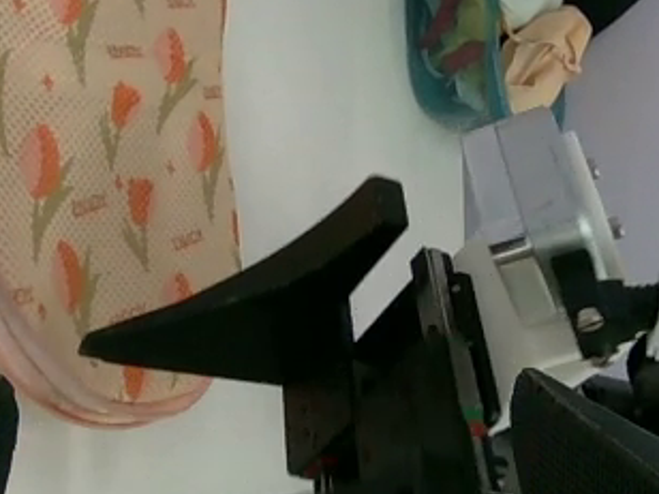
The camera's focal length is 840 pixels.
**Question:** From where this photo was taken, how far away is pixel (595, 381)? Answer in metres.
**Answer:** 0.278 m.

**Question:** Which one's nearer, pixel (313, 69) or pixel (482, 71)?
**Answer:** Pixel (313, 69).

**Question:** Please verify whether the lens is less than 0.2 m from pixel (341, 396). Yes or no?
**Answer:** No.

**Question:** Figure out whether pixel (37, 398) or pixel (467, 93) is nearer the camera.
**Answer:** Pixel (37, 398).

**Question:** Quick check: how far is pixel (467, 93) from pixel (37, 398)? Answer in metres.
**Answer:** 0.534 m.

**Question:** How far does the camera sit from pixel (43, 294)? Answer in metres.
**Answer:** 0.315 m.

